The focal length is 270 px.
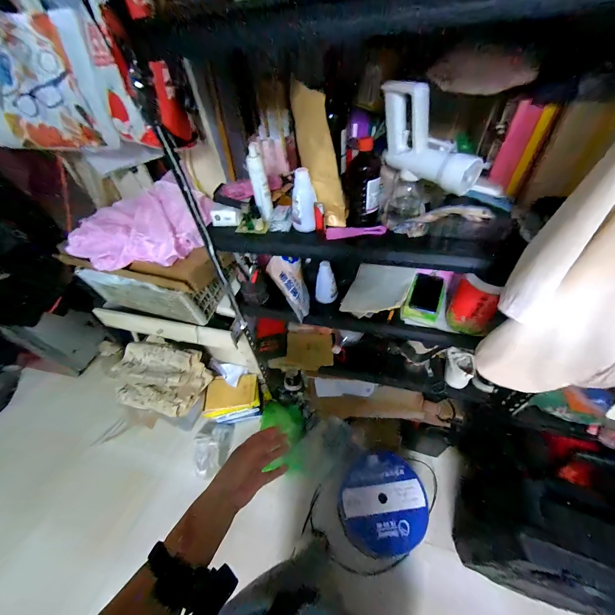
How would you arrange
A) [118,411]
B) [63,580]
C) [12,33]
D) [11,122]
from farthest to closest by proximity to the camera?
1. [118,411]
2. [63,580]
3. [11,122]
4. [12,33]

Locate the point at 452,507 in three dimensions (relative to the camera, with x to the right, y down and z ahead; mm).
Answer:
(584, 804, 1083)

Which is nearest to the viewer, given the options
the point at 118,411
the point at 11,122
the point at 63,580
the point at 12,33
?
the point at 12,33

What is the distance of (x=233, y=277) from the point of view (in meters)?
0.88

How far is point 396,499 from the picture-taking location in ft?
3.10

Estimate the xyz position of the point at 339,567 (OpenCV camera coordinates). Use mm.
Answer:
(104, 838, 866)

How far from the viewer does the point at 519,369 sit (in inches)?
20.01

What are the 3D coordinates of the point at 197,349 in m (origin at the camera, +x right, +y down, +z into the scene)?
(-0.512, 0.196, 1.253)

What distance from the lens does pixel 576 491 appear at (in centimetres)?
88.6

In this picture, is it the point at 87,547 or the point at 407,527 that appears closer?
the point at 407,527

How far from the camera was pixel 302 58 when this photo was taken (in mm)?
563

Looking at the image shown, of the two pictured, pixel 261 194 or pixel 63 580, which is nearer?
pixel 261 194

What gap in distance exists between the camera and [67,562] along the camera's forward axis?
994mm

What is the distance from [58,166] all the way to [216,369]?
0.95 meters

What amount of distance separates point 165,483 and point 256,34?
1.57m

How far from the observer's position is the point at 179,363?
1251 millimetres

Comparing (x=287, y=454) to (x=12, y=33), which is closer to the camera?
(x=12, y=33)

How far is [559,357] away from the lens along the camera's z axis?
1.503 ft

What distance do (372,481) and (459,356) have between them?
56.6cm

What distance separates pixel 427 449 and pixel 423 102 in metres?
1.25

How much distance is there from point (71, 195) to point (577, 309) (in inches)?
58.57

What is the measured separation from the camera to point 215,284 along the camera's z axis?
39.86 inches

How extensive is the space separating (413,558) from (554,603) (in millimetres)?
415
